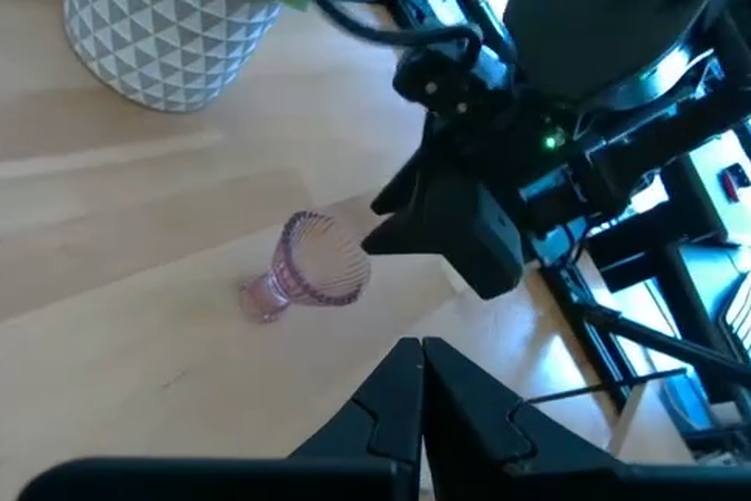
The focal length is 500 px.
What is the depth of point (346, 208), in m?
0.492
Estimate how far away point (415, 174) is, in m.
0.352
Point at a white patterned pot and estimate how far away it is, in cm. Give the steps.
Pixel: (165, 41)
Edge pixels: (75, 49), (253, 49)
Apparent span = 253 - 75 = 178 px
Physical span ≈ 12.6 cm
Distance from the camera = focal length * physical span / apparent span = 500 * 12.6 / 178 = 35.4 cm
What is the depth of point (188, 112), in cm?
41.2
